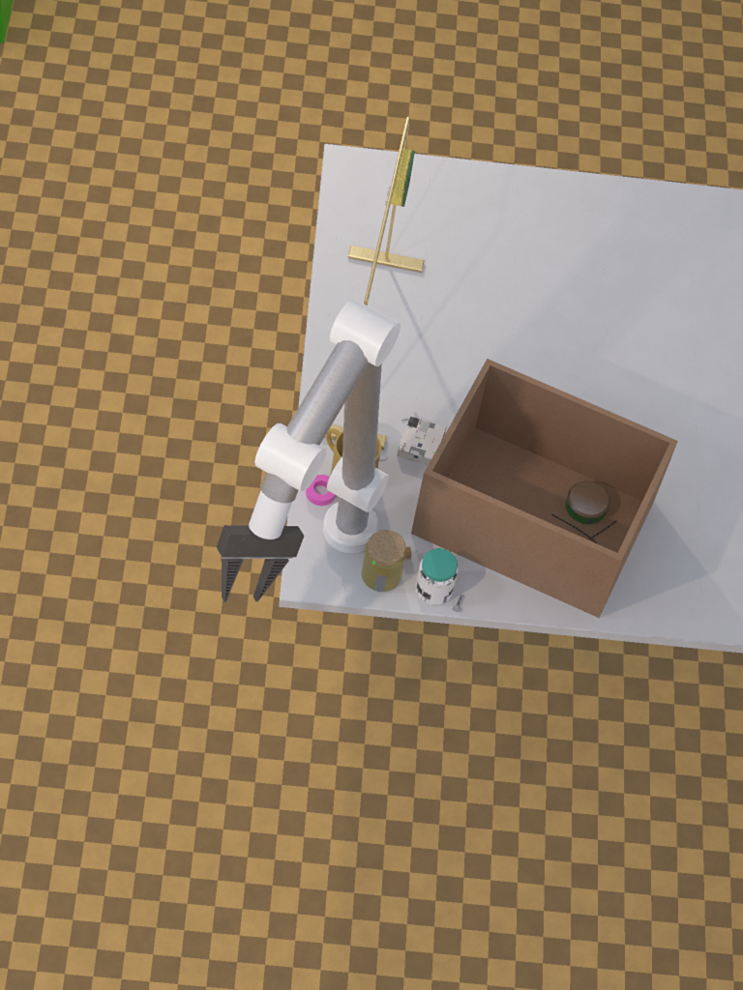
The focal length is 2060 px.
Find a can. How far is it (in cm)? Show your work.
Pixel: (587, 502)
Edges: (567, 496), (606, 509)
Apparent span = √((606 - 567)² + (509 - 496)²) = 41 px
Actual span ≈ 8.1 cm
Depth = focal length × actual span / apparent span = 2060 × 8.1 / 41 = 407.0 cm
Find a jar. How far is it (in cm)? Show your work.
Pixel: (383, 561)
Edges: (363, 556), (403, 564)
Apparent span = √((403 - 363)² + (564 - 556)²) = 41 px
Actual span ≈ 7.6 cm
Depth = focal length × actual span / apparent span = 2060 × 7.6 / 41 = 381.9 cm
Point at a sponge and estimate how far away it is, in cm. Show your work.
Pixel: (402, 178)
Edges: (397, 205), (409, 150)
Apparent span = √((409 - 397)² + (205 - 150)²) = 56 px
Actual span ≈ 11.3 cm
Depth = focal length × actual span / apparent span = 2060 × 11.3 / 56 = 415.7 cm
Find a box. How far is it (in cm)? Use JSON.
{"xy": [420, 440], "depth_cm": 411.0}
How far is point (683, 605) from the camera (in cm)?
399.3
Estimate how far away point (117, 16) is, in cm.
579.0
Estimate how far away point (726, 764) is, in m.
4.728
